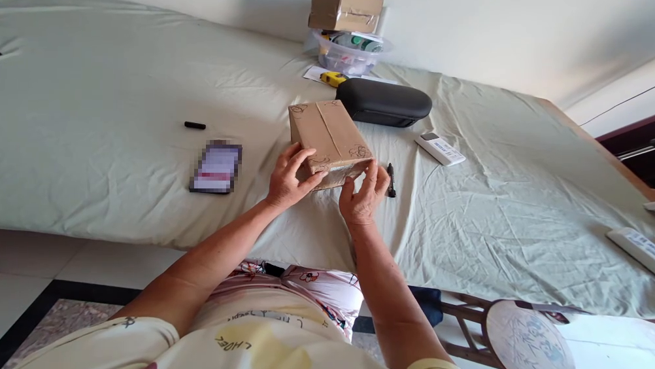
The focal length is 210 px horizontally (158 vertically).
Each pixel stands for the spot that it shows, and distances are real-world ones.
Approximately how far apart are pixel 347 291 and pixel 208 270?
0.300 m

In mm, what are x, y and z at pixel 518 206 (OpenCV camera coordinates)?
(509, 77, 626)

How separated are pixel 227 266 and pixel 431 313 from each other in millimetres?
839

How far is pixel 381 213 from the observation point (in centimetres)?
48.5

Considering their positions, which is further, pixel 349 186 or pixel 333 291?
pixel 333 291

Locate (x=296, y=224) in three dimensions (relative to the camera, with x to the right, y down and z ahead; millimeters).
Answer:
(-62, 106, 408)

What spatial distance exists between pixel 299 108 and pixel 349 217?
0.297m

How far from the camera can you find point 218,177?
1.355 ft

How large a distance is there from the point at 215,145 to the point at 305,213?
29.5 cm

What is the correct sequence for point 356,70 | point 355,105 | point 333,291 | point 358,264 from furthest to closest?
point 356,70, point 355,105, point 333,291, point 358,264

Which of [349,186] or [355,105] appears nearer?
[349,186]

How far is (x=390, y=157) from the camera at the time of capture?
0.595 meters

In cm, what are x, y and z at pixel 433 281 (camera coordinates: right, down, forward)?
(19.9, 24.4, 42.8)

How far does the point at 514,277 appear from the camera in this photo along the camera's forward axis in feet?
1.613

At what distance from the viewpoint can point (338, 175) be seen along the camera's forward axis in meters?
0.454

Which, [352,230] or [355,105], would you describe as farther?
[355,105]

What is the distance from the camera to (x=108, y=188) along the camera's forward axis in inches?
13.52

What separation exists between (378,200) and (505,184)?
1.682ft

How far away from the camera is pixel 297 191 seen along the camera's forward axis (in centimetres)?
35.2

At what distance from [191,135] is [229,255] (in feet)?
1.248

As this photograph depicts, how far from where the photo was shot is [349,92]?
590mm

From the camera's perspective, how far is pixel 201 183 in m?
0.395

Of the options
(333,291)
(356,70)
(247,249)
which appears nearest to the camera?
(247,249)
